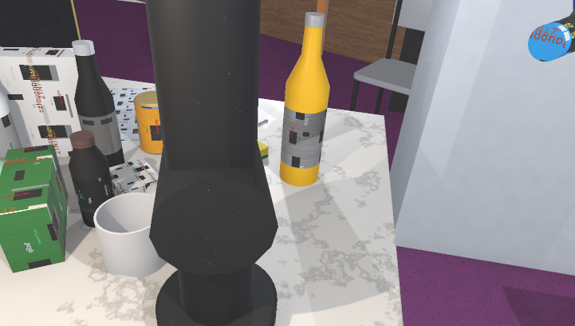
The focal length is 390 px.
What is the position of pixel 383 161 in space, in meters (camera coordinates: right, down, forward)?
(0.209, -0.004, 0.839)

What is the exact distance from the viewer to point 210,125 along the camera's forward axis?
0.304 meters

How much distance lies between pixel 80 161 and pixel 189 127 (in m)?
0.324

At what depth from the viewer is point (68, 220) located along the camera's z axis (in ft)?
2.015

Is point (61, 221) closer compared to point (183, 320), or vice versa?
point (183, 320)

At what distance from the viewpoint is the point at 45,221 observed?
0.502m

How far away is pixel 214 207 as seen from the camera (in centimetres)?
32.5

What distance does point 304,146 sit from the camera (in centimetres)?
69.1

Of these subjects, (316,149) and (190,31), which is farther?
(316,149)

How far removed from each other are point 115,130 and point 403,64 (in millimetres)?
1822

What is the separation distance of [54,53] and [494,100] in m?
1.178

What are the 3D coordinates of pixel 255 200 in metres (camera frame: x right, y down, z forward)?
(-0.027, 0.032, 0.329)

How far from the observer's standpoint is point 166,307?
45.1 centimetres

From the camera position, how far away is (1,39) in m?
1.707

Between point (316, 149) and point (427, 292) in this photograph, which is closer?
point (316, 149)

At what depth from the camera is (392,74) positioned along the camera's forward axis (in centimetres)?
200.3

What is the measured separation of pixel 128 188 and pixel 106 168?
0.084 metres
